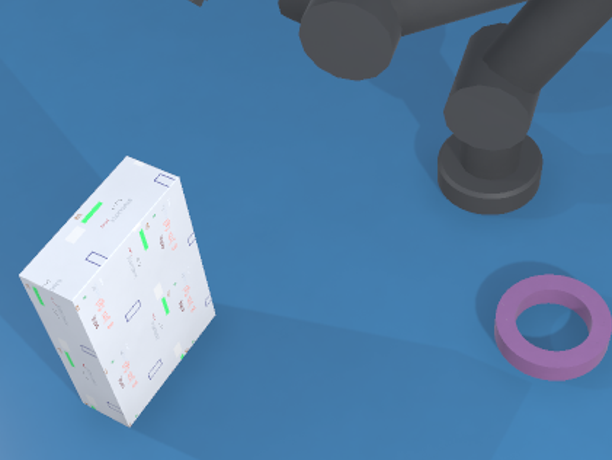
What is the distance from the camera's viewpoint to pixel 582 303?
3.440 feet

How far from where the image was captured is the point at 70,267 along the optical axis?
878 millimetres

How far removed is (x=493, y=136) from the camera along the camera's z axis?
107.5 centimetres

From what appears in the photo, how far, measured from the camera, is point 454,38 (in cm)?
135.6

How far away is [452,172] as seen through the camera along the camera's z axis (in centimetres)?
115.9

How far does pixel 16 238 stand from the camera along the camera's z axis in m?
1.198

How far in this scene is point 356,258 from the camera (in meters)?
1.137

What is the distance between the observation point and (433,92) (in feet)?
4.249
